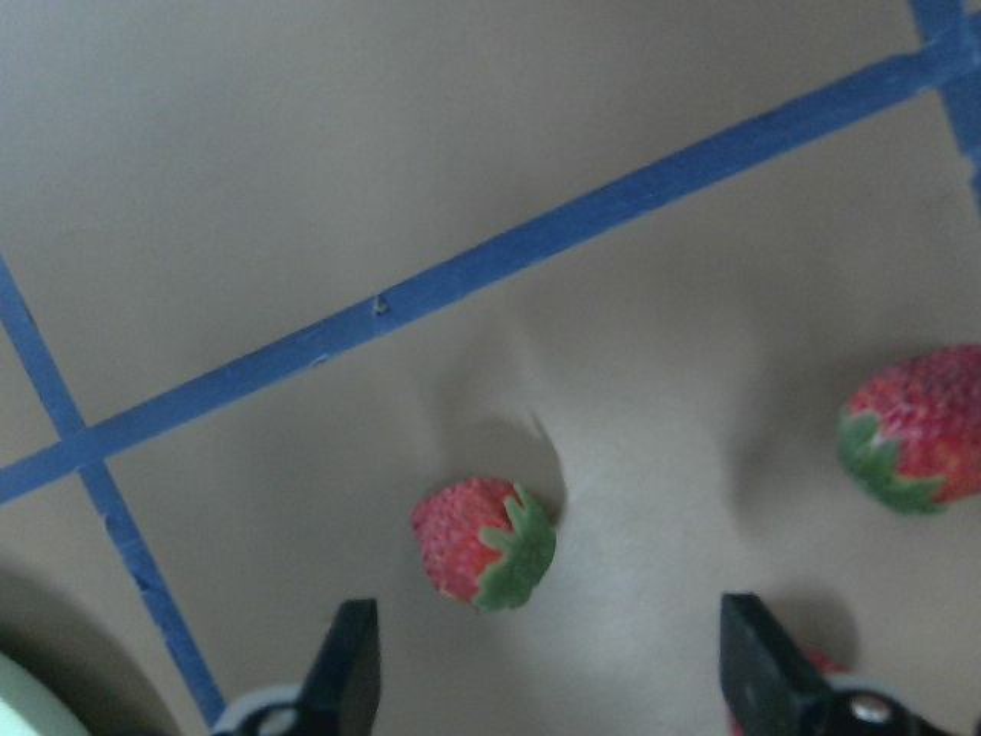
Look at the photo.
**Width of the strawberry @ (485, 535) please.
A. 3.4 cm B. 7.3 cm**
A

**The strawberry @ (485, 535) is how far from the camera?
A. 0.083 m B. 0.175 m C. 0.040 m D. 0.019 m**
B

